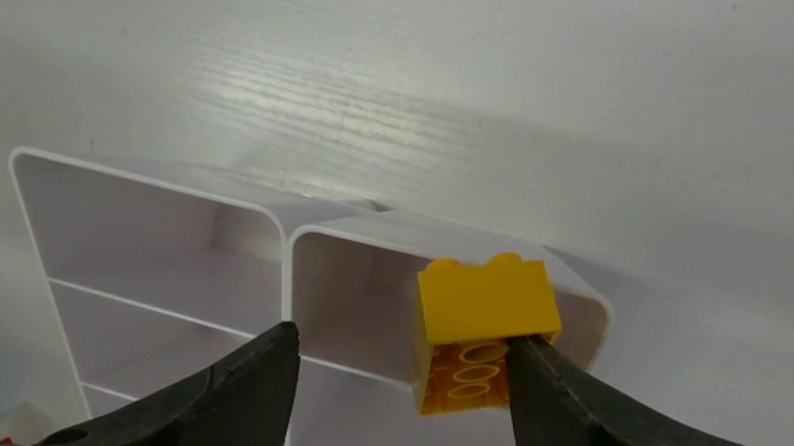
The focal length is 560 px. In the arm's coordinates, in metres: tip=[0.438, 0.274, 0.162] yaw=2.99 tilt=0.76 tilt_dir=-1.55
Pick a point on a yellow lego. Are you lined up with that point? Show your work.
Yellow lego: at (486, 302)
Where the gripper would land if lowered straight down: (458, 267)
Offset right in the image: about 0.024 m
Offset up in the image: about 0.012 m (as if seen from straight overhead; perspective puts the point's pixel below the landing spot)
Image right, in the arm's axes = (cos(yaw), sin(yaw)) = (cos(2.99), sin(2.99)) = (-0.989, 0.151)
Image up, in the arm's axes = (-sin(yaw), cos(yaw)) = (-0.151, -0.989)
Move = offset right * image right + offset up * image up = 0.024 * (-0.989, 0.151) + 0.012 * (-0.151, -0.989) = (-0.026, -0.008) m
New position = tip + move = (0.438, 0.274) + (-0.026, -0.008) = (0.412, 0.266) m
Distance to move = sqrt((-0.026)^2 + (-0.008)^2) = 0.027 m
Lined up (within 0.02 m)? 0.027 >= 0.02, so no
